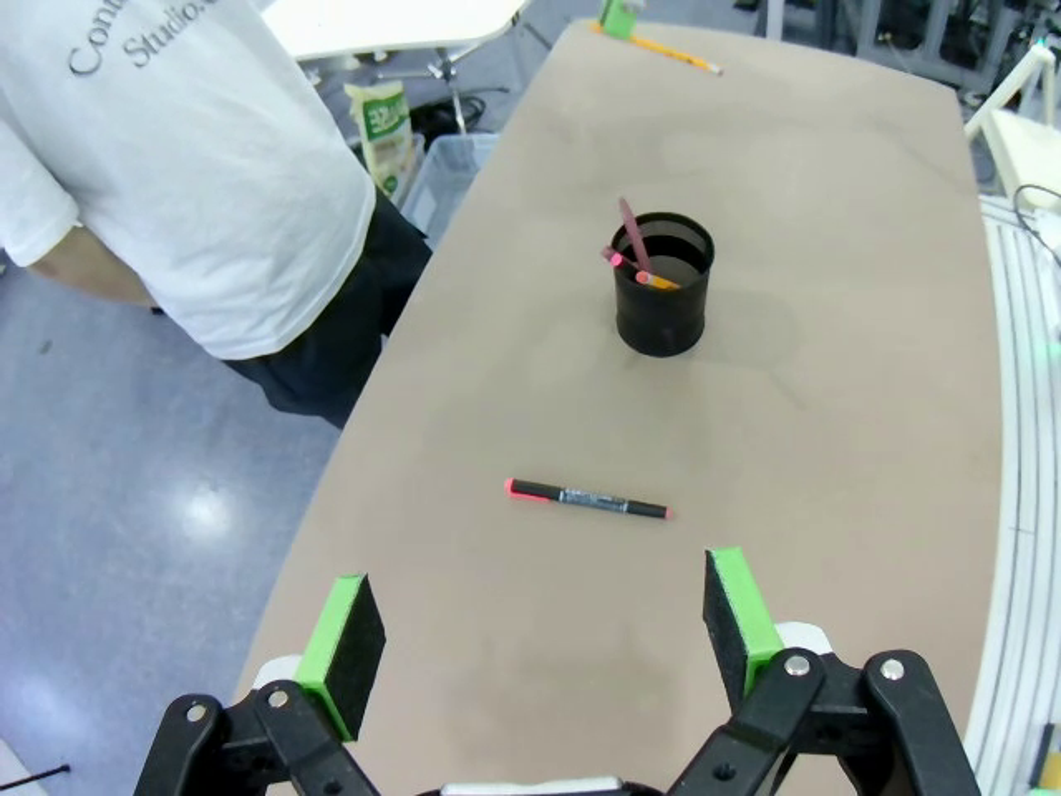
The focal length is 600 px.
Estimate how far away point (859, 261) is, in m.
0.539
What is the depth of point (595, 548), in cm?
46.7
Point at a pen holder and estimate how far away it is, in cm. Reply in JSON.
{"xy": [660, 322], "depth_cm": 48.6}
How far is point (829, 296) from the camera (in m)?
0.528
